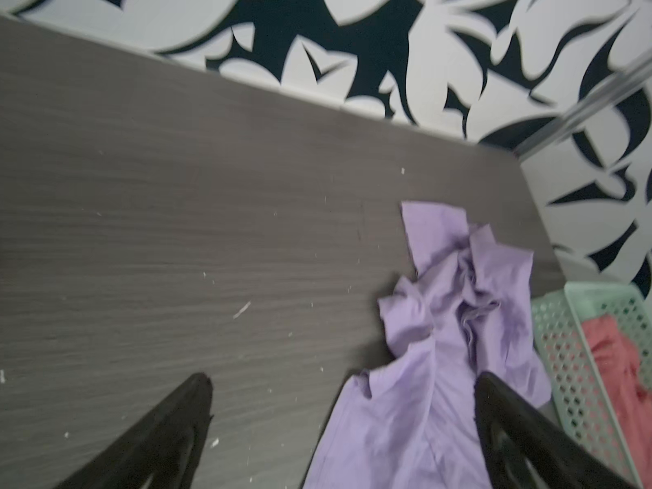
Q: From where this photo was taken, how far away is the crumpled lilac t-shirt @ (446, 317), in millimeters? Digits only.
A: 381
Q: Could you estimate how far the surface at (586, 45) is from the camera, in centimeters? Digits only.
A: 46.5
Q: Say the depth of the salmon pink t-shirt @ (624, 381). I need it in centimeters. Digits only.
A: 40.9
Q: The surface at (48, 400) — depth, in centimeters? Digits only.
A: 24.2
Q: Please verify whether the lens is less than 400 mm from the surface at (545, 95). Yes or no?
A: no
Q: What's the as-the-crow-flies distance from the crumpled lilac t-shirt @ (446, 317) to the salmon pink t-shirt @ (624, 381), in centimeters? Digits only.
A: 31.5
